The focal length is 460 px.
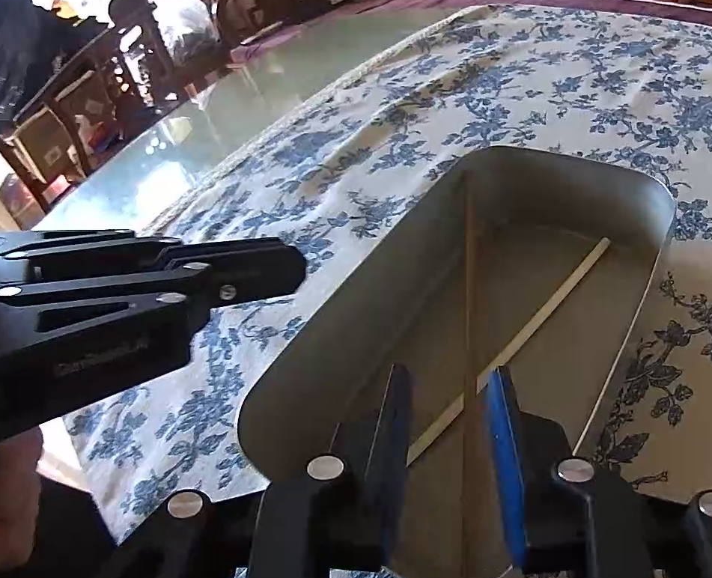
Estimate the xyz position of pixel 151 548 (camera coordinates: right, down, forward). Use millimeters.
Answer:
(-36, 43, 63)

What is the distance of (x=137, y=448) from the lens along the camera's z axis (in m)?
0.256

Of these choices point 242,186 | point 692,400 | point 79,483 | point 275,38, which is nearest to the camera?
point 692,400

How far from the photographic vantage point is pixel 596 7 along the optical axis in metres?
0.865

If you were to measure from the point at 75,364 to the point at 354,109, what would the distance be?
1.464 feet

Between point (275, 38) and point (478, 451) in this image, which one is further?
point (275, 38)

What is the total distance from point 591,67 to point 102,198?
0.653 meters

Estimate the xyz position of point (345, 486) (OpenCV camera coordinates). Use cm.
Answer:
(-0.3, 3.6, 7.9)

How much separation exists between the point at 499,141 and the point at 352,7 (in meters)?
1.453

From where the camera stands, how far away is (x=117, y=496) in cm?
23.4

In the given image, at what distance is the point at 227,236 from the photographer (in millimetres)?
377

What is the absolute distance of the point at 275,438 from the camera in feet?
0.626

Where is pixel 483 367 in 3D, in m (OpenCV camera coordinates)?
(0.061, 0.039, 0.215)

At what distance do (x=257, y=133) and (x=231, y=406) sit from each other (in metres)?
0.369

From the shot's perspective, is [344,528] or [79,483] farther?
[79,483]

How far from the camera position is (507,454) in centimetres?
8.4

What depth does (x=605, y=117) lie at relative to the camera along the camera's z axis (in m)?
0.315

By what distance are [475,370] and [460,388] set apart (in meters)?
0.012

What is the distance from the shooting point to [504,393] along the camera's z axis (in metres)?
0.102

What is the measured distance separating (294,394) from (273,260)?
0.213 feet

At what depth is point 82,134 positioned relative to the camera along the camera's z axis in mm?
1237

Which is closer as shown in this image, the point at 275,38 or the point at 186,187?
the point at 186,187

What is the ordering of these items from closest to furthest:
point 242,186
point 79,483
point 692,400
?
point 692,400 → point 79,483 → point 242,186
